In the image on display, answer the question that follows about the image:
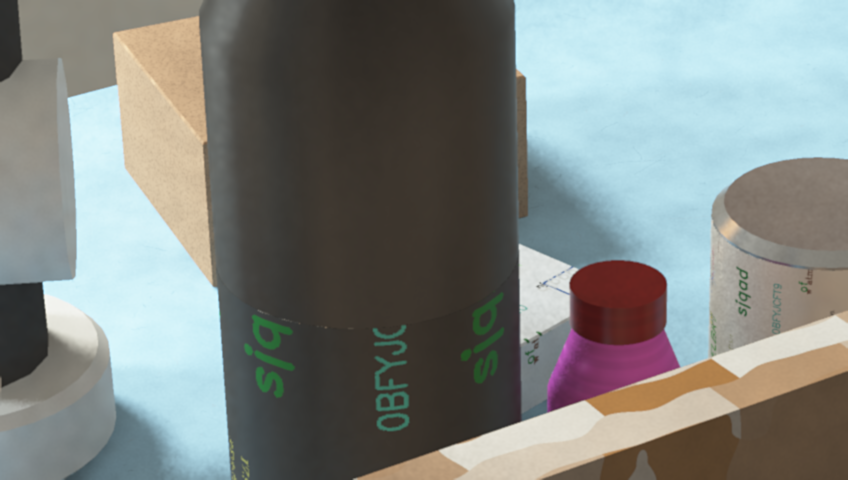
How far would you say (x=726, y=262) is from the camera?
37.94 inches

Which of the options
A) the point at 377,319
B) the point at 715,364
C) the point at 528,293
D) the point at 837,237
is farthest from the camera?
the point at 528,293

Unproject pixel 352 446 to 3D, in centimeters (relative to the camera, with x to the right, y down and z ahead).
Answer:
(-2.0, 5.9, 83.7)

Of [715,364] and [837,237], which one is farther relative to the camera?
[837,237]

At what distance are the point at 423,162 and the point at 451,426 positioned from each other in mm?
86

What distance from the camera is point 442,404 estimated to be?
836 millimetres

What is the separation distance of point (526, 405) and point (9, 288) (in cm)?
19.2

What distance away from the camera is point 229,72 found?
79.8 cm

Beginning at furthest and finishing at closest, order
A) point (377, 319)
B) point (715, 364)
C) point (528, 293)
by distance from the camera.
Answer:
point (528, 293) → point (377, 319) → point (715, 364)

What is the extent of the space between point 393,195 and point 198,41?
42.3 cm

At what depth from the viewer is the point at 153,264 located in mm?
1175

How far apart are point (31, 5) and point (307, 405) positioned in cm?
89.1

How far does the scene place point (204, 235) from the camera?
115.1 cm

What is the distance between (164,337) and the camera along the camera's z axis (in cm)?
112.4

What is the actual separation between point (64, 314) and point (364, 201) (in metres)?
0.298

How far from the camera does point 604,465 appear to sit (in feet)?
1.937

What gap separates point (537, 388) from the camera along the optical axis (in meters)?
1.069

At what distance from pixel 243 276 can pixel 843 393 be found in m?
0.253

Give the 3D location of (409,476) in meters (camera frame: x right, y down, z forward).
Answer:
(-0.003, 0.047, 0.585)

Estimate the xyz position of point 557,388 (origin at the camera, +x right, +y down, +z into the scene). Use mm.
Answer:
(41, 46, 912)

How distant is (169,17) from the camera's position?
1.736 metres

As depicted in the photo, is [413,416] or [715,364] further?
[413,416]

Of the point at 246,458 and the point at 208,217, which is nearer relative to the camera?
the point at 246,458
